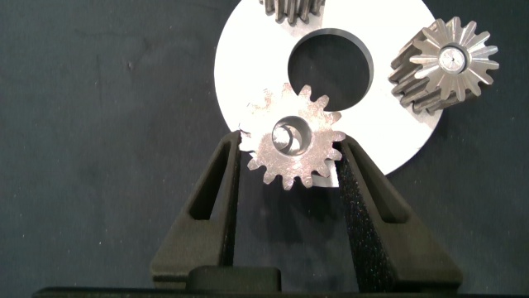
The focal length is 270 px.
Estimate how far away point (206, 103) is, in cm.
17.2
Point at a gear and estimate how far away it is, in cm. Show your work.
Pixel: (289, 136)
Edge pixels: (241, 136), (345, 136)
Size in the image = 345 − 241 = 104 px
Real size ≈ 4.1 cm
Depth = focal length × real size / size in the image = 270 × 4.1 / 104 = 10.6 cm
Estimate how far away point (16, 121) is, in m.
0.17
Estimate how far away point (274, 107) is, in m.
0.11
